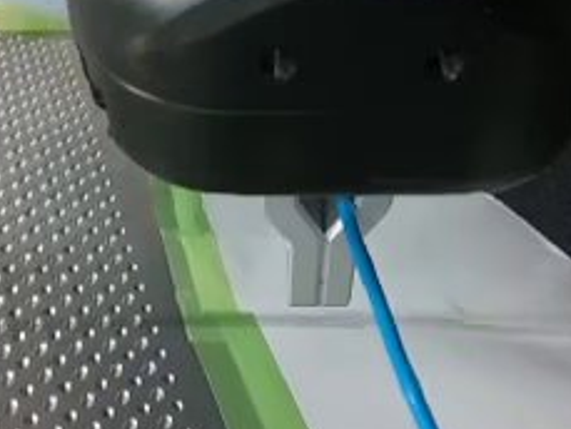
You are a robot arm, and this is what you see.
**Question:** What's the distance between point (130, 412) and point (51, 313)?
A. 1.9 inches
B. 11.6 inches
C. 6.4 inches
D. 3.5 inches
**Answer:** D

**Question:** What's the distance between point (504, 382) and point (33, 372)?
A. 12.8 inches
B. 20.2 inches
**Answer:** A

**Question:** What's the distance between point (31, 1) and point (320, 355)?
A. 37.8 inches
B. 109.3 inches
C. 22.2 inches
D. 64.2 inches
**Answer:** C

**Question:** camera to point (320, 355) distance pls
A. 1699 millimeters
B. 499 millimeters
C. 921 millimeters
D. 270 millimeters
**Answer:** B

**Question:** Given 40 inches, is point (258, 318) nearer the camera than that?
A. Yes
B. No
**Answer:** A

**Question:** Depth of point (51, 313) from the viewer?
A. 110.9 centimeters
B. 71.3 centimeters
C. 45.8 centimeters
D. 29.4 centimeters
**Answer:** C

